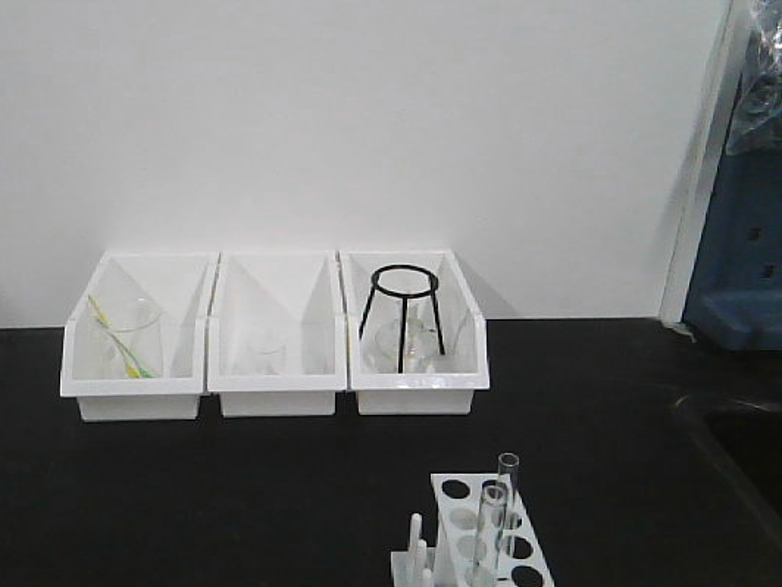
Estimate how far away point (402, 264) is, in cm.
97.5
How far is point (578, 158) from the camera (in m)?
0.948
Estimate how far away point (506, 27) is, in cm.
87.5
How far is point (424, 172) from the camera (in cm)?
93.7
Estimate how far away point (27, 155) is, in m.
0.921
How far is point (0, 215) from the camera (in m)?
0.950
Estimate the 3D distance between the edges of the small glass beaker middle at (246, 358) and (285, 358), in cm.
5.1
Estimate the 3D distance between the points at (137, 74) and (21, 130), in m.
0.168
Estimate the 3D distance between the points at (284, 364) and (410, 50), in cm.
41.8
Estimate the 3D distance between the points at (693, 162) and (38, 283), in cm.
88.4
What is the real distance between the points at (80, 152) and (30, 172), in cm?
7.5
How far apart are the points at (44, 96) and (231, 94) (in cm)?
22.9
